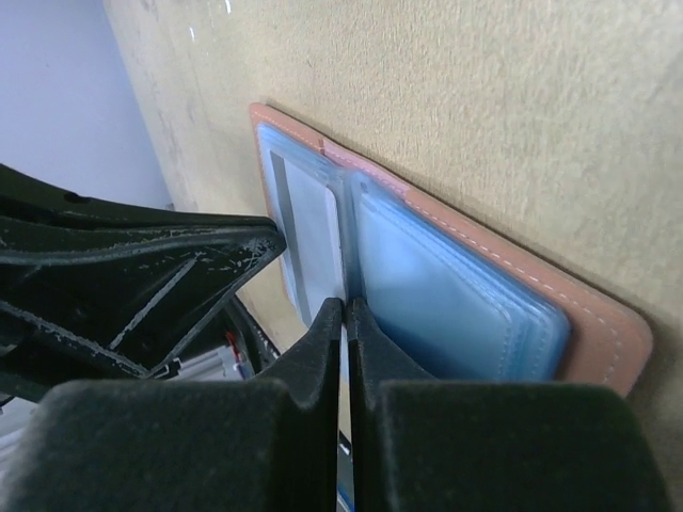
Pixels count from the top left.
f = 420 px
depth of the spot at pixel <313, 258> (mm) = 162
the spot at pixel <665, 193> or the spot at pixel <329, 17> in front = spot at pixel <665, 193>
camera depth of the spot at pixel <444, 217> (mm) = 96
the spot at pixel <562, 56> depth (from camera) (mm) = 62
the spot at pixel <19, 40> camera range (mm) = 514
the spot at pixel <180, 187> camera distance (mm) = 490
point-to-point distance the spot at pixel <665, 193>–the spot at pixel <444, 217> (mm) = 45
